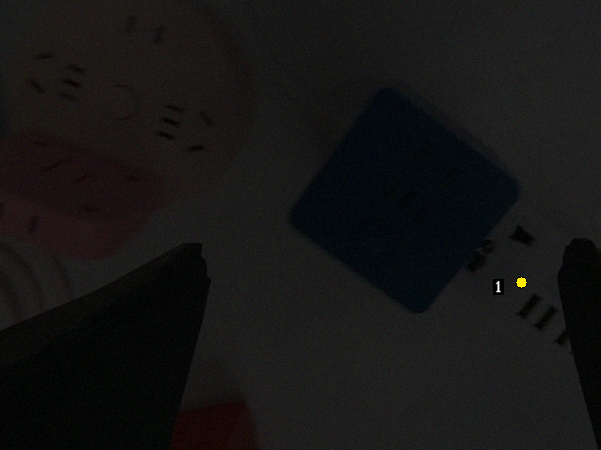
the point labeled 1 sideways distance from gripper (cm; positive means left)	-7
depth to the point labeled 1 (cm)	30
